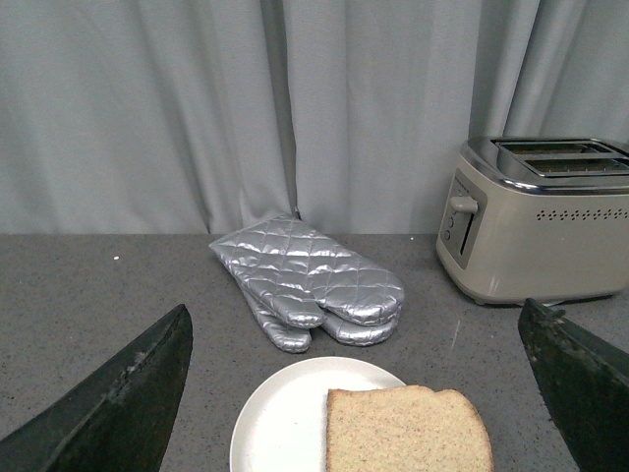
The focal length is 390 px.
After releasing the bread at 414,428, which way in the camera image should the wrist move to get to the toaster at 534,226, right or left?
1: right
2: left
1

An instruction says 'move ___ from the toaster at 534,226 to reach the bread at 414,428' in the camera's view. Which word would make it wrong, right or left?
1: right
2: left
1

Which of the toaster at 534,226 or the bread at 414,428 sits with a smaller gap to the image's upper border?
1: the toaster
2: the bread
1

